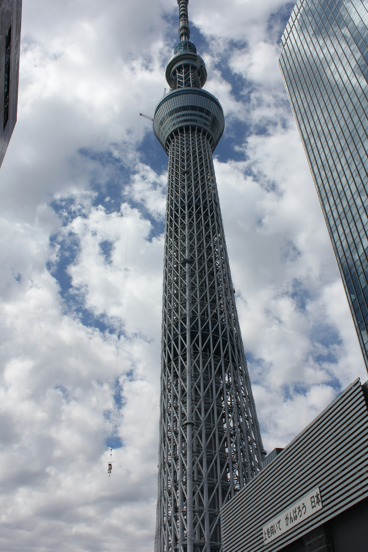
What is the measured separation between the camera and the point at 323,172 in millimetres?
79188

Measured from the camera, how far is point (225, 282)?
79875mm

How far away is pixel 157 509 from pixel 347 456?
42.1 m

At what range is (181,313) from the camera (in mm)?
75438

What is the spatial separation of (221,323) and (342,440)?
146 ft

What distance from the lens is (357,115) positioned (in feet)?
228

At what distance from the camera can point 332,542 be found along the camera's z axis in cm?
2825

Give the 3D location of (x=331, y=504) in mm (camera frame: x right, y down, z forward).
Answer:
(9622, 14863, 28438)

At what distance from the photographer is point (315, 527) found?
29562 mm

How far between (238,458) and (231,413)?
6.85 meters

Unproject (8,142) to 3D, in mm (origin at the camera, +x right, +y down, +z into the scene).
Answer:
(-15174, -11562, 37719)

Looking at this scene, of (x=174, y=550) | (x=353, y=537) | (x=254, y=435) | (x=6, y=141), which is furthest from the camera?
(x=254, y=435)

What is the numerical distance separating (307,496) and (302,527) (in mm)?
2178

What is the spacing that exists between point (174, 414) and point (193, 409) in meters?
4.24

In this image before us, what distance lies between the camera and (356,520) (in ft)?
86.5

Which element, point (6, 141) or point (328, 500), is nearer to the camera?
point (328, 500)

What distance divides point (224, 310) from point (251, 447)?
75.8 ft

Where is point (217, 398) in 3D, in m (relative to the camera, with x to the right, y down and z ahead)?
(5.17, 18.61, 66.38)

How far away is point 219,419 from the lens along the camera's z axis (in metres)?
62.8

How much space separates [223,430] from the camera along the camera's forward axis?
6225 centimetres

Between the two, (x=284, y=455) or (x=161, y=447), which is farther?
(x=161, y=447)

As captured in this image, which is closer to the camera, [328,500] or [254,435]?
[328,500]

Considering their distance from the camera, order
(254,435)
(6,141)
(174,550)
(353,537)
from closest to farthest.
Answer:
(353,537), (6,141), (174,550), (254,435)
